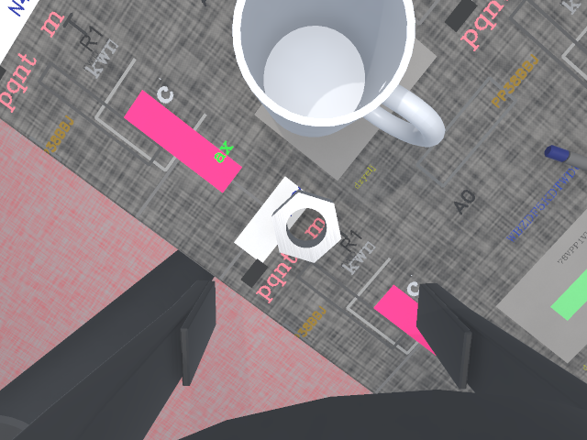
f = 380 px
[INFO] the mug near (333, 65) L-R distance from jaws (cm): right by 1.6
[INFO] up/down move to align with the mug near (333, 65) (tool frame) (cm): up by 10.5
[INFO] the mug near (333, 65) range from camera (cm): 23.1
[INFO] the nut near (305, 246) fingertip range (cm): 9.6
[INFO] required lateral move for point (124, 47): left
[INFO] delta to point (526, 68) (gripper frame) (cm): right by 13.3, up by 10.4, forward by 11.2
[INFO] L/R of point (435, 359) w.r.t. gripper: right
